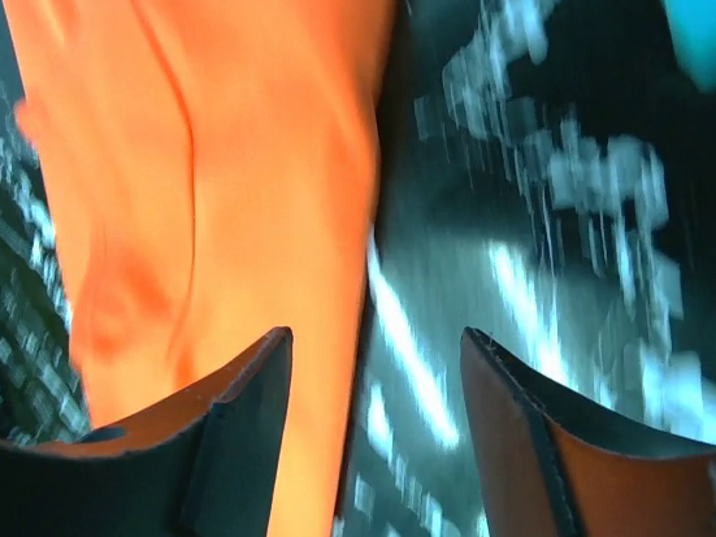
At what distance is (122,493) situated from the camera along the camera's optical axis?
5.3cm

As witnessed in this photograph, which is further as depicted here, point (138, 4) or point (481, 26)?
point (138, 4)

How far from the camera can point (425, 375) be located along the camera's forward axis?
0.21 m

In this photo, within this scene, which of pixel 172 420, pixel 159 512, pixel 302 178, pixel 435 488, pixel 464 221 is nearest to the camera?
pixel 159 512

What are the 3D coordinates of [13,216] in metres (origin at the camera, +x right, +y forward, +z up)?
(-0.232, 0.351, 0.035)

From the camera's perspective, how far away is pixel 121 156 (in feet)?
0.80

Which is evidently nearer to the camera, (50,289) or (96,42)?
(96,42)

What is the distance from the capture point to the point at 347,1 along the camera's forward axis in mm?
161

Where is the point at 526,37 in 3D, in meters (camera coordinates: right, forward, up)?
(0.047, 0.140, 0.065)

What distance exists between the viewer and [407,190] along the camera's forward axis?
0.18 metres

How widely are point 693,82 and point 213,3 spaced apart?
159mm

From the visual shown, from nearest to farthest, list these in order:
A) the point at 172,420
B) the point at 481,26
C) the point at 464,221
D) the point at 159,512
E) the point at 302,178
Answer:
the point at 159,512, the point at 172,420, the point at 481,26, the point at 464,221, the point at 302,178

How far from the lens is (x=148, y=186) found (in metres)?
0.24

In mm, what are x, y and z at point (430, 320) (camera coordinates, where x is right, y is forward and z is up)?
(28, 194, -20)

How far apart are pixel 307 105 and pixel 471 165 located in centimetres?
6.2

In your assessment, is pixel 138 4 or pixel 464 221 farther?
pixel 138 4

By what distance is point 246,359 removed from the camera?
0.381 feet

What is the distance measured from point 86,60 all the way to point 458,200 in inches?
7.32

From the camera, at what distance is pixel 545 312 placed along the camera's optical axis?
0.17 m

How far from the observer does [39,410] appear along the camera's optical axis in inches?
18.60

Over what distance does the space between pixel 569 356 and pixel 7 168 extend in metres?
0.35

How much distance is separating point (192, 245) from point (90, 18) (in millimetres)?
108

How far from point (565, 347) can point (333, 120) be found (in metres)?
0.11
